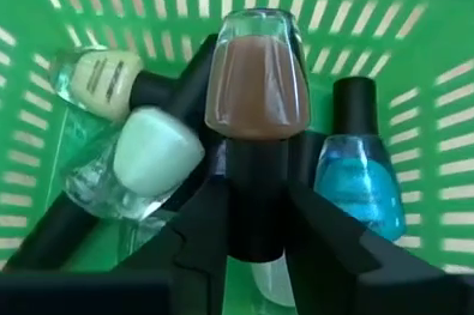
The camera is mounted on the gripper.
Question: I want to know how far the nail polish bottle at (x=355, y=181) is from the black cap at (x=355, y=121).
Answer: It comes to 0.9 inches.

Question: Planning a pinch grasp on the black cap at (x=355, y=121): how wide is it?
Answer: Roughly 0.5 inches.

